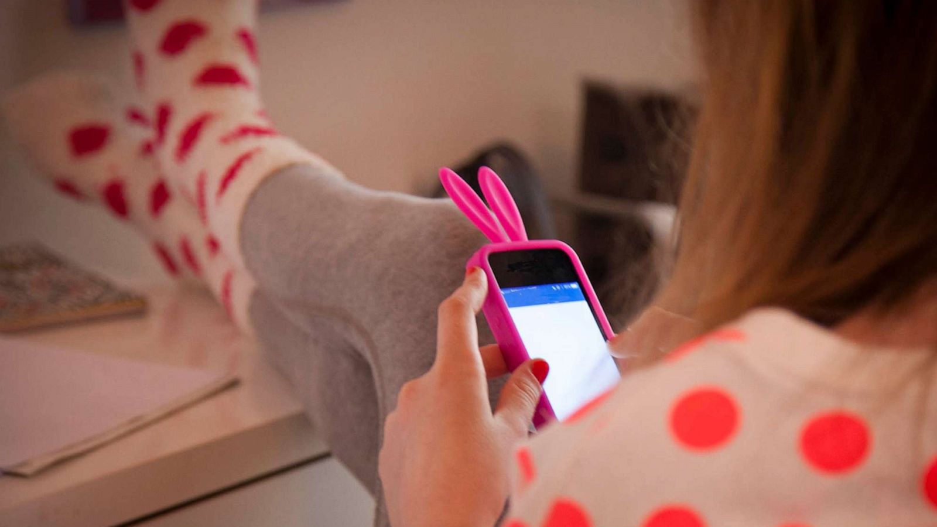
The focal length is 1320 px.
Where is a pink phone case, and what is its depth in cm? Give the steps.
Position in the image: (505, 242)
Edges: (479, 171), (556, 418)
Span in pixels = sqrt((556 - 479)^2 + (418 - 171)^2) = 259 px
Actual span ≈ 15.8 cm
Distance = focal length * actual span / span in pixels = 1320 * 15.8 / 259 = 80.5 cm
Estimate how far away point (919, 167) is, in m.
0.568
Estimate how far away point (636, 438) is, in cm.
56.6
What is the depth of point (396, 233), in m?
0.878
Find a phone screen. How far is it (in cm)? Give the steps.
Position in the image: (556, 325)
Edges: (520, 250), (591, 399)
Span in pixels = sqrt((591 - 520)^2 + (399 - 250)^2) = 165 px
Actual span ≈ 10.0 cm
Distance = focal length * actual span / span in pixels = 1320 * 10.0 / 165 = 80.0 cm
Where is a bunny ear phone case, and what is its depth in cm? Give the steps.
Position in the image: (537, 300)
Edges: (449, 169), (590, 400)
Span in pixels = sqrt((590 - 449)^2 + (400 - 169)^2) = 271 px
Actual span ≈ 16.4 cm
Distance = focal length * actual span / span in pixels = 1320 * 16.4 / 271 = 79.9 cm
